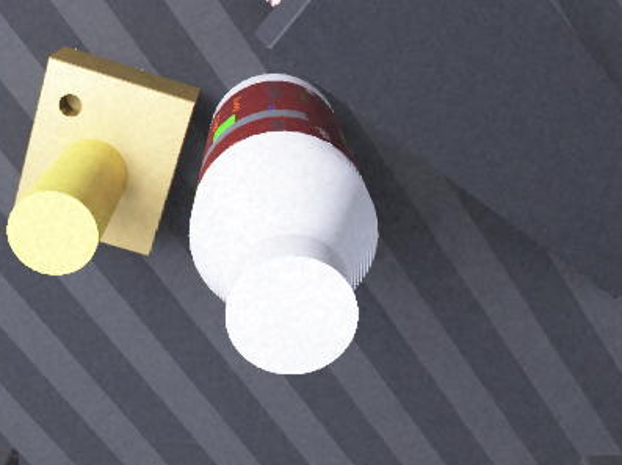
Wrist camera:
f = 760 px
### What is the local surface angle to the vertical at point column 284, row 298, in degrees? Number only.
90

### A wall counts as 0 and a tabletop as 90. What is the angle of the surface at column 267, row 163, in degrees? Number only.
24

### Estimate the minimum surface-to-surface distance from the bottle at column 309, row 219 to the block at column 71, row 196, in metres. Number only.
0.008

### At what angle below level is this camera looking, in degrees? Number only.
67

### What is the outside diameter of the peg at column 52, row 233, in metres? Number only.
0.028

